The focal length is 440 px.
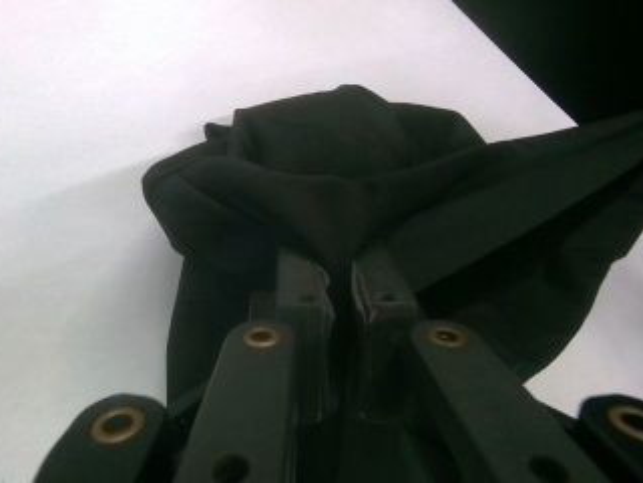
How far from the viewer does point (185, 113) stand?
0.245 m

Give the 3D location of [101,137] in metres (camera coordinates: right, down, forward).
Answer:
(-0.111, -0.052, 0.210)

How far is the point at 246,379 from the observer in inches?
2.44

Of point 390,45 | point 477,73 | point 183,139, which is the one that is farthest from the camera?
point 477,73

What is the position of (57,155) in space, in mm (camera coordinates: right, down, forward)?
(-124, -40, 194)

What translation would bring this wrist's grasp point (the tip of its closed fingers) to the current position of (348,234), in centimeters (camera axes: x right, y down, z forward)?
(0.7, -0.9, 0.4)

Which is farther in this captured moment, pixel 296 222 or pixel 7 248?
pixel 7 248

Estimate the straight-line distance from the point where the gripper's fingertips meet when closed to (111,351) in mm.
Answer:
99

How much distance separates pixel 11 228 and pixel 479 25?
568 mm

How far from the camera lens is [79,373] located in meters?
0.151

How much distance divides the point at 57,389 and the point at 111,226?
7.3 cm

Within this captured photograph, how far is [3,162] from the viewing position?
0.590 feet

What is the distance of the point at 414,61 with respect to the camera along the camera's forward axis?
1.350 ft

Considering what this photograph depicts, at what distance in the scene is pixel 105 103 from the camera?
22.3 centimetres

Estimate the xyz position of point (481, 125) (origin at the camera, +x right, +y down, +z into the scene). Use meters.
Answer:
(0.139, -0.102, 0.396)

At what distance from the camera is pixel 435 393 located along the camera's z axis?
0.064m

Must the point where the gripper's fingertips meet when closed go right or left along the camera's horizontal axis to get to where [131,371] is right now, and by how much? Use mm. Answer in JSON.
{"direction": "left", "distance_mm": 72}

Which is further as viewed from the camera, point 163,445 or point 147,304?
point 147,304

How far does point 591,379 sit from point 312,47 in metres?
0.301

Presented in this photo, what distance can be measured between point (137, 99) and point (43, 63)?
51mm

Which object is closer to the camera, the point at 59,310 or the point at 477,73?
the point at 59,310

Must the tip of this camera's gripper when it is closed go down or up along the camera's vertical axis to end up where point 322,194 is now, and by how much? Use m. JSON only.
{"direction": "up", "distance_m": 0.022}

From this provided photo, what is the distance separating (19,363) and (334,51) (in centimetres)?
31.3

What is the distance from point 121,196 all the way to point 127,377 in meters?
0.085

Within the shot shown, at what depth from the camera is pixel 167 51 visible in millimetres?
267

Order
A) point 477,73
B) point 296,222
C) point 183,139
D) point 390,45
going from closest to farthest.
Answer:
point 296,222 → point 183,139 → point 390,45 → point 477,73

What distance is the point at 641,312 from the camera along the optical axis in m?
0.346
